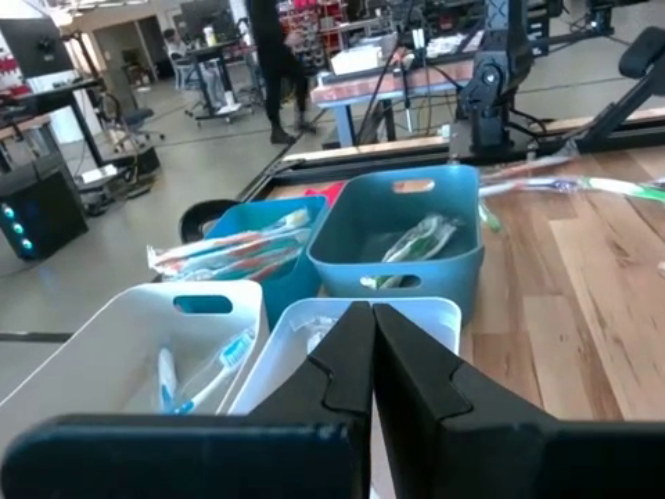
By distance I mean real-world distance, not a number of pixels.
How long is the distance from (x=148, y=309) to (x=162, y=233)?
2934 mm

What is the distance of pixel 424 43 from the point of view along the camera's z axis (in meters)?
1.694

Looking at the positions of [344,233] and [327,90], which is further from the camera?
[327,90]

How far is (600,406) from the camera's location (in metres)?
0.285

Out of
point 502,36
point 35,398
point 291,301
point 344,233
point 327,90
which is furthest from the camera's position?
point 327,90

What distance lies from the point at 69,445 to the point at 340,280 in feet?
1.063

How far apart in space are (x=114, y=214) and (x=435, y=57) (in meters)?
3.032

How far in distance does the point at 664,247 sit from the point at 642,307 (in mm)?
99

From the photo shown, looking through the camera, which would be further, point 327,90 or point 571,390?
point 327,90

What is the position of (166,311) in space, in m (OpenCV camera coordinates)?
(-0.143, 0.053, 0.386)

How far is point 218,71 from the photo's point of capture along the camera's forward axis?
221.89 inches

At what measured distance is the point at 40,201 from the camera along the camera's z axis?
310.7 centimetres

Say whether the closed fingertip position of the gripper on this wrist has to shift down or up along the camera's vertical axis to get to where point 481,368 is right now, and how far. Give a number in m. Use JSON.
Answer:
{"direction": "down", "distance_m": 0.069}

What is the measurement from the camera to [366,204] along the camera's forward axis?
522 mm

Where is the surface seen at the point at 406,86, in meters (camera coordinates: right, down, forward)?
(0.278, -0.610, 1.683)

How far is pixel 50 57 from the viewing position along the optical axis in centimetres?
365.1

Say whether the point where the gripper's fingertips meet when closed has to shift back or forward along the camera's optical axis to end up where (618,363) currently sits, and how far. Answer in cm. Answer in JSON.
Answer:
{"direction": "forward", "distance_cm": 20.2}

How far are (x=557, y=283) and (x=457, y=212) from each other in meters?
0.135

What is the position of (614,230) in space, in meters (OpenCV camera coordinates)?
(0.288, -0.019, 0.456)

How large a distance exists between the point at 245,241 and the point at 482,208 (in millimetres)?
290

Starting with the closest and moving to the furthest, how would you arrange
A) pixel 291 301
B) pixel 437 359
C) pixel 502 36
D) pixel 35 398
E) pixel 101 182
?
pixel 437 359
pixel 35 398
pixel 291 301
pixel 502 36
pixel 101 182

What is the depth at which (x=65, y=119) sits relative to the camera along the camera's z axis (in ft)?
14.565

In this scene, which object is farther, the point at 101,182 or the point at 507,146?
the point at 101,182

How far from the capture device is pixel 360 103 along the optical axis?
1733 mm

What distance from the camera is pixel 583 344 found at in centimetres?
33.4

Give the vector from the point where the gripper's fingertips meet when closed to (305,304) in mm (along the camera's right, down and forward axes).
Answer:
(-30, 21, 229)

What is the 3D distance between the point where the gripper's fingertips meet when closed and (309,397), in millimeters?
48
